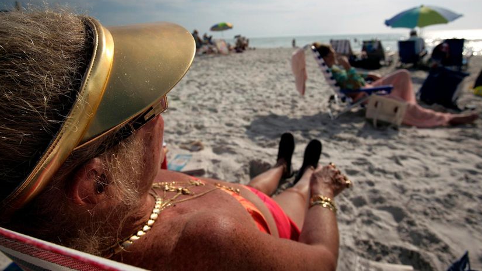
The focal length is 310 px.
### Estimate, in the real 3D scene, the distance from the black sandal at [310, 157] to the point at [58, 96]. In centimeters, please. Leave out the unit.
138.1

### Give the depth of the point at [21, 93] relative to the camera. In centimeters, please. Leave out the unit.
68.5

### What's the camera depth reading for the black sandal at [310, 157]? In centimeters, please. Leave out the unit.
176.0

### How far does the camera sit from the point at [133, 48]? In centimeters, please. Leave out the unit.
75.4

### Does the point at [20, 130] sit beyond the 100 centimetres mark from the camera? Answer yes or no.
no

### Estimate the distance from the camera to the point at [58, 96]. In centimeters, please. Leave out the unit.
70.0

